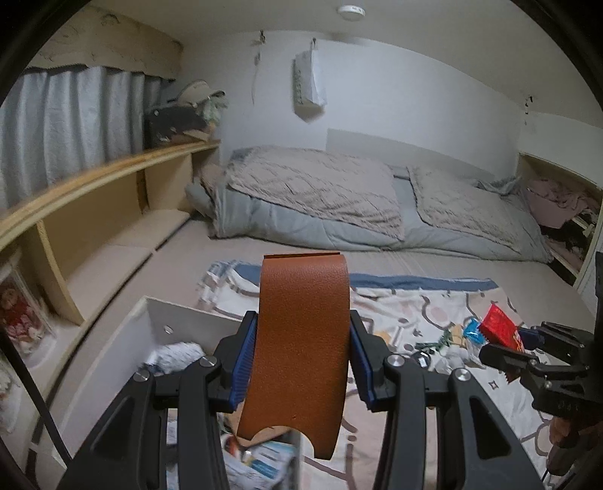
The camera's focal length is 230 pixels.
(1) How far away from the viewer does the spot at (155, 230) sit? Tell me briefly.
Solution: Looks like 72.9 centimeters.
(2) When you look at this photo, can you tell me which of the two, the brown leather strap @ (302, 339) or the spot at (204, 385), is positioned farther away from the camera that took it? Tell me briefly.
Solution: The brown leather strap @ (302, 339) is the farther one.
(3) Not the pixel distance, the real one: how far is the brown leather strap @ (302, 339) from the spot at (102, 281)? Tell me briefly.
Solution: About 63.6 centimeters.
(4) Give the depth of the spot at (449, 299) relative to the camera. Tell me briefly.
Solution: It's about 54.1 centimeters away.
(5) Compute the depth of the spot at (123, 291) in camera coordinates. Tell me briefly.
Solution: It's about 47.3 centimeters away.
(6) Estimate the true distance between the spot at (123, 291) and the spot at (279, 70). Tell me briefly.
Solution: I'd say 115.9 centimeters.
